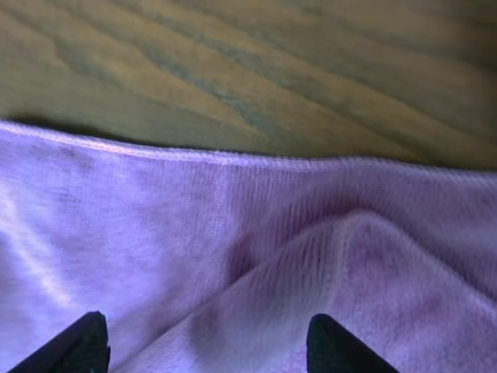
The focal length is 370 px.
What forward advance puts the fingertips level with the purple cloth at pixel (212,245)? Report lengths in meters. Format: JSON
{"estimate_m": 0.068}
